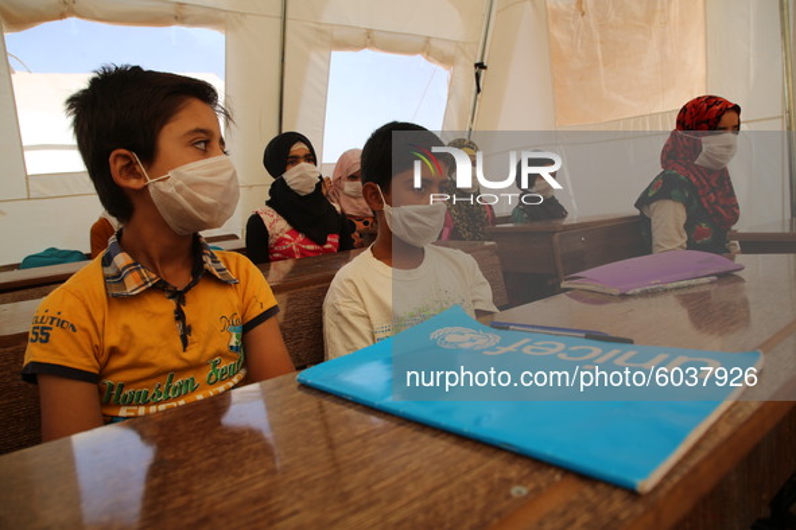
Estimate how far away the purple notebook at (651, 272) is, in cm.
80.5
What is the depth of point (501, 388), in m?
0.42
